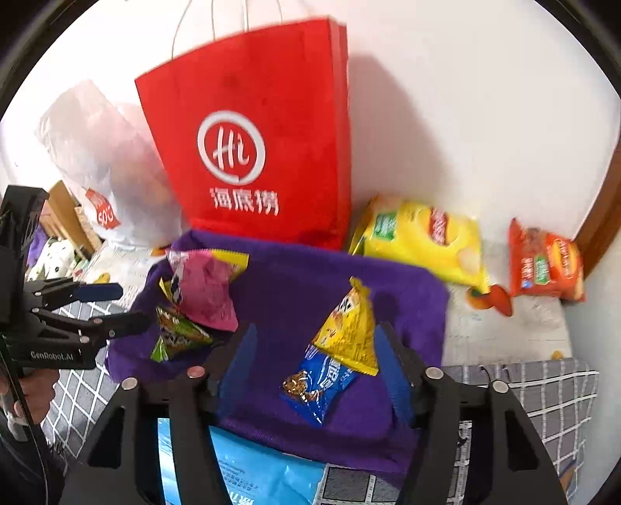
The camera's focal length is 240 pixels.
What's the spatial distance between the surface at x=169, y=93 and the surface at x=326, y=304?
11.3 inches
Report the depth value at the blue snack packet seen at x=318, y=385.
7.4 inches
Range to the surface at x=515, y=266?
10.1 inches
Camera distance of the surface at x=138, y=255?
13.3 inches
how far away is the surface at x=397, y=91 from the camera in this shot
8.5 inches
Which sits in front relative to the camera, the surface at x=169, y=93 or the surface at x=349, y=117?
the surface at x=169, y=93
